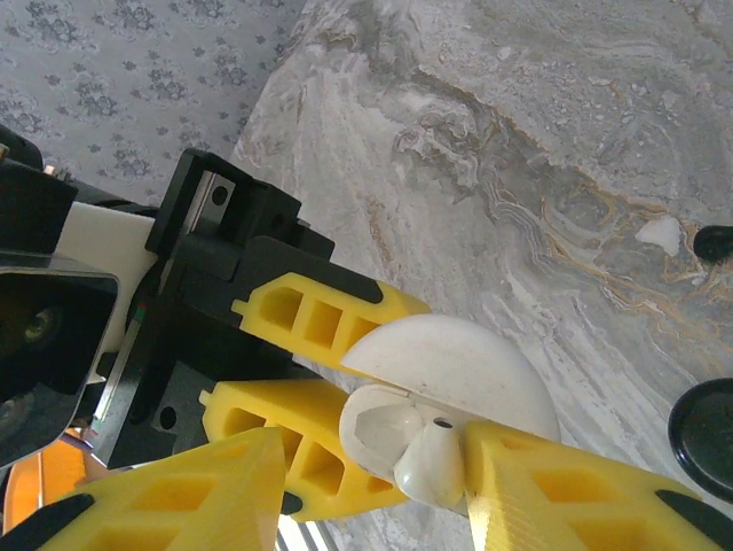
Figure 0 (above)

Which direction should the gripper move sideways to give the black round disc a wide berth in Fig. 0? left
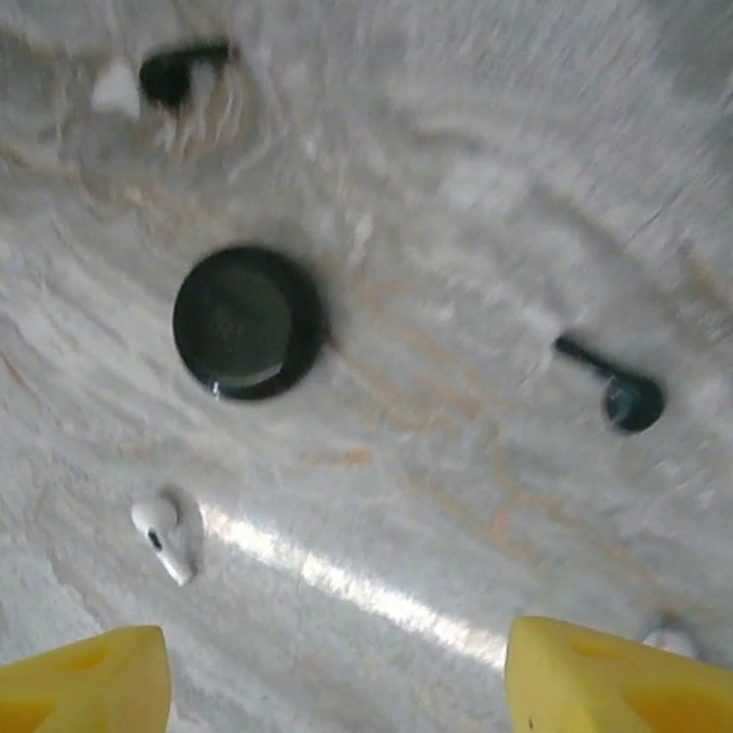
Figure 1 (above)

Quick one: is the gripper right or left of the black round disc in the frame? right
